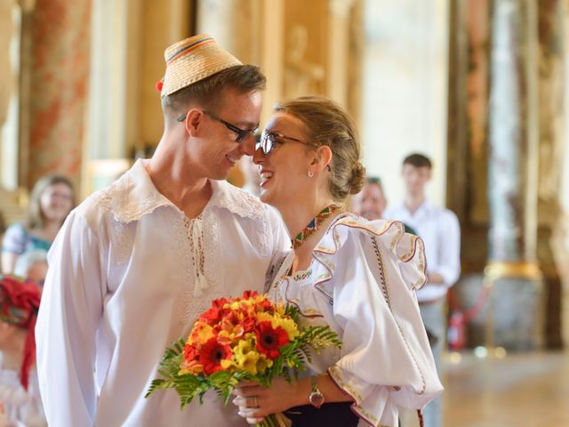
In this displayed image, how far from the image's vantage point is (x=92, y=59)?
10906 millimetres

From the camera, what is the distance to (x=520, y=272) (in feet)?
47.5

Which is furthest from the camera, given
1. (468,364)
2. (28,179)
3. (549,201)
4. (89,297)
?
(549,201)

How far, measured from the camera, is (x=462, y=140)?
52.9 feet

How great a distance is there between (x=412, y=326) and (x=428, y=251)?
15.6 feet

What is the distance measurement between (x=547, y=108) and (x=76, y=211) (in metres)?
13.8

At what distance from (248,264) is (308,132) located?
0.46 m

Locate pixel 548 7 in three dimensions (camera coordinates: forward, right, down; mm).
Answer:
(15414, 4243, -3313)

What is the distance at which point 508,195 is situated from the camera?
48.2ft

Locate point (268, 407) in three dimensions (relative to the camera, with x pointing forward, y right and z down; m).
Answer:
(2.57, -0.04, 0.52)

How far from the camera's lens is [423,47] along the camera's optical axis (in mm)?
17156

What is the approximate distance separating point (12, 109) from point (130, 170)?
248 inches

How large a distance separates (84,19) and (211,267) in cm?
671

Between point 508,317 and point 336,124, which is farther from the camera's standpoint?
point 508,317

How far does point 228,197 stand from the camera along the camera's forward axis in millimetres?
3084

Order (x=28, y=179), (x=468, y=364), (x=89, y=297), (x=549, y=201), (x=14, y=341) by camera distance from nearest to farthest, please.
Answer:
(x=89, y=297)
(x=14, y=341)
(x=28, y=179)
(x=468, y=364)
(x=549, y=201)

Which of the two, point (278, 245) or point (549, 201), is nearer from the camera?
point (278, 245)

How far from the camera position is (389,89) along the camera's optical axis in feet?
58.2

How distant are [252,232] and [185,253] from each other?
0.27m

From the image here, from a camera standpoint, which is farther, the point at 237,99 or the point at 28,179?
the point at 28,179

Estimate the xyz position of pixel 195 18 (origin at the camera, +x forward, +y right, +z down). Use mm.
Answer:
(11320, -1056, -2307)

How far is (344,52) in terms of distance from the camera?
53.6 feet

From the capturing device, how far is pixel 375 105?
57.8ft
